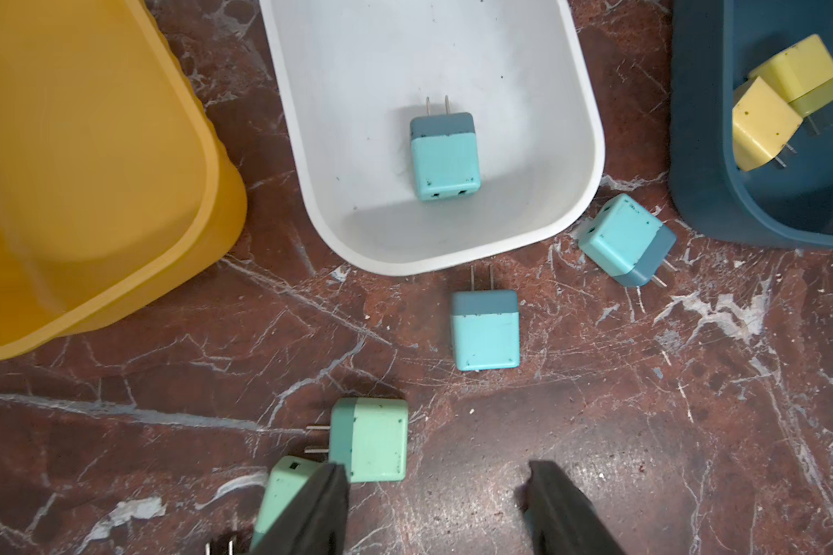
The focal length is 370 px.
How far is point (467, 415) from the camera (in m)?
0.247
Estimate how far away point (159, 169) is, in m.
0.241
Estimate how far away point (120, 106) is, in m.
0.242
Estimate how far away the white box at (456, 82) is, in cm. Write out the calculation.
True size: about 16.2 cm
Edges: (285, 121), (582, 55)
Apparent size = sqrt((582 - 285)^2 + (121 - 55)^2) = 304 px
Depth = focal length * true size / apparent size = 370 * 16.2 / 304 = 19.7 cm
